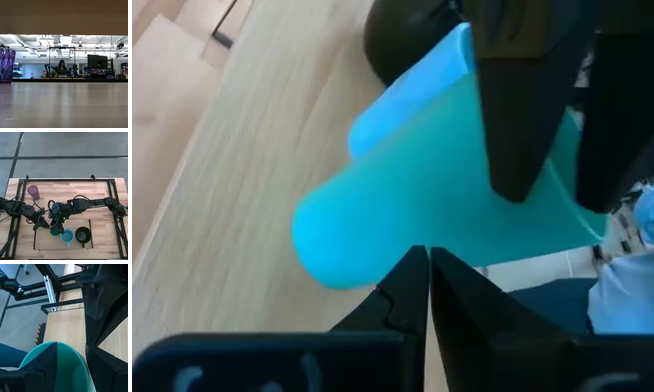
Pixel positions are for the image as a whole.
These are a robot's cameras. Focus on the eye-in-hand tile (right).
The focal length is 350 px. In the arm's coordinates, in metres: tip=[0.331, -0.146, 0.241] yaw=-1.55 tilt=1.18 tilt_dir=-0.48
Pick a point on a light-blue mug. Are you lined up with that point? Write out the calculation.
Light-blue mug: at (416, 75)
Spot straight below the gripper: (276, 313)
Gap right in the picture ≈ 0.012 m
Gap up in the picture ≈ 0.116 m
Picture right, in the arm's axes = (cos(yaw), sin(yaw)) = (cos(-1.55), sin(-1.55)) = (0.021, -1.000)
Picture up, in the arm's axes = (-sin(yaw), cos(yaw)) = (1.000, 0.021)
Move = gap right × picture right + gap up × picture up = 0.012 × (0.021, -1.000) + 0.116 × (1.000, 0.021) = (0.116, -0.010) m
New position = tip + move = (0.331, -0.146) + (0.116, -0.010) = (0.447, -0.156) m
Distance to move = √(0.116² + (-0.010)²) = 0.116 m
Lined up (within 0.02 m)? 0.116 ≥ 0.02, so no
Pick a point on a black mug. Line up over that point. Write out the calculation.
Black mug: at (400, 32)
Spot straight below the gripper: (276, 313)
Gap right in the picture ≈ 0.026 m
Gap up in the picture ≈ 0.200 m
Picture right, in the arm's axes = (cos(yaw), sin(yaw)) = (cos(-1.55), sin(-1.55)) = (0.021, -1.000)
Picture up, in the arm's axes = (-sin(yaw), cos(yaw)) = (1.000, 0.021)
Move = gap right × picture right + gap up × picture up = 0.026 × (0.021, -1.000) + 0.200 × (1.000, 0.021) = (0.201, -0.022) m
New position = tip + move = (0.331, -0.146) + (0.201, -0.022) = (0.532, -0.168) m
Distance to move = √(0.201² + (-0.022)²) = 0.202 m
Lined up before moving (within 0.02 m)? 0.202 ≥ 0.02, so no
